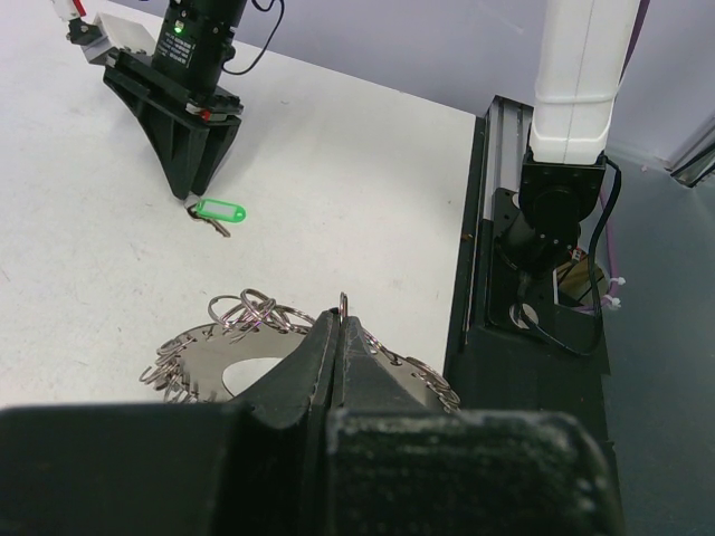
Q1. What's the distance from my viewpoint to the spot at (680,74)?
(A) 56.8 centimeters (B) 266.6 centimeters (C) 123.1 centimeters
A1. A

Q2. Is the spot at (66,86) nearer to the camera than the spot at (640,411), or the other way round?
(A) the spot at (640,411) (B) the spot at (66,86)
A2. A

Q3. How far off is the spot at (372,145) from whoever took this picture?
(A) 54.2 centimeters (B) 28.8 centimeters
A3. A

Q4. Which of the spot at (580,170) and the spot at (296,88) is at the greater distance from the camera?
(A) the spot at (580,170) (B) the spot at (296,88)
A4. B

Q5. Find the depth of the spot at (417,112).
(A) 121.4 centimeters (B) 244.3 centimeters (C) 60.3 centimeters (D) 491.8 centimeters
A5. C

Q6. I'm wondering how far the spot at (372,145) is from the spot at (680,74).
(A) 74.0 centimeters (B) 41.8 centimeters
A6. B

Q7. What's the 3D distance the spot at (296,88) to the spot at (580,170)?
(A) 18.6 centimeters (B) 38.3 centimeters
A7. B

